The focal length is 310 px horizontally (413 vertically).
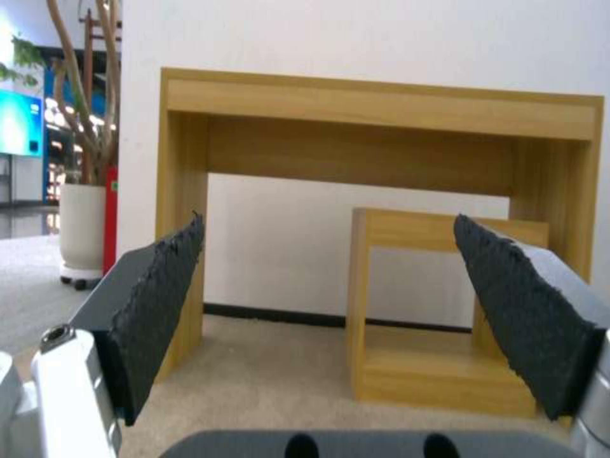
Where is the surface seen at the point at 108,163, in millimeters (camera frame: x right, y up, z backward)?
(-1195, 293, -1864)

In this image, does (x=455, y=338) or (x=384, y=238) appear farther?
(x=455, y=338)

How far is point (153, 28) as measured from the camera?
1.514 metres

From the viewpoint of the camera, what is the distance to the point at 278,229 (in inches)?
60.50

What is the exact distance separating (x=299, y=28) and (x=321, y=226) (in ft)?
2.389

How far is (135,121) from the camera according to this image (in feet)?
5.034

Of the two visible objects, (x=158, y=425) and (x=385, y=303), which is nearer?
(x=158, y=425)

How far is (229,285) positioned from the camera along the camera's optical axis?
154.0cm

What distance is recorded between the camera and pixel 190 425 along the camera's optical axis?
0.787 meters

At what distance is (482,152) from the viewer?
3.941ft

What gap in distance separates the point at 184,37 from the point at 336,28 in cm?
74.5

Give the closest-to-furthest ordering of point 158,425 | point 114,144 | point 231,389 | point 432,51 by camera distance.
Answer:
point 158,425, point 231,389, point 432,51, point 114,144

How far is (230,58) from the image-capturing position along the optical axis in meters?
1.512

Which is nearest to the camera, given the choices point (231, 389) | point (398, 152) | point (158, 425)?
point (158, 425)

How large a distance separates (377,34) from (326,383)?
1.213 m

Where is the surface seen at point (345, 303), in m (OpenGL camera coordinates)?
(0.194, -0.276, -1.520)

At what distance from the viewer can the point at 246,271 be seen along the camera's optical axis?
1539 millimetres

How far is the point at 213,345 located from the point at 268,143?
643 millimetres

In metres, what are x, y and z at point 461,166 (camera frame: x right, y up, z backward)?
(0.613, 0.181, -1.212)

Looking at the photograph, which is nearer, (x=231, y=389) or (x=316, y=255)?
(x=231, y=389)

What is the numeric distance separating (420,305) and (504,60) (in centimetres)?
96.8

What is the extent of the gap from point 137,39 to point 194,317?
108.2 cm

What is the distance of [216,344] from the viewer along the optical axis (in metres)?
1.236
